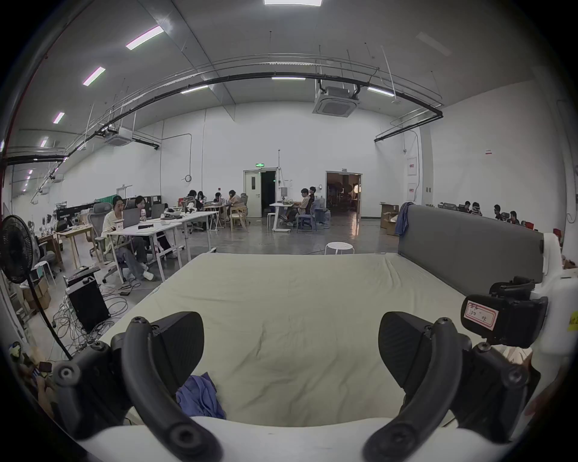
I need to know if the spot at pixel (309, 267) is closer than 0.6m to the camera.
no
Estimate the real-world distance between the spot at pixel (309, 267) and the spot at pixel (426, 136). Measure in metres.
8.47m or so.
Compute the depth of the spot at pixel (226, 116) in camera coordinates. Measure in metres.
6.24m, roughly.
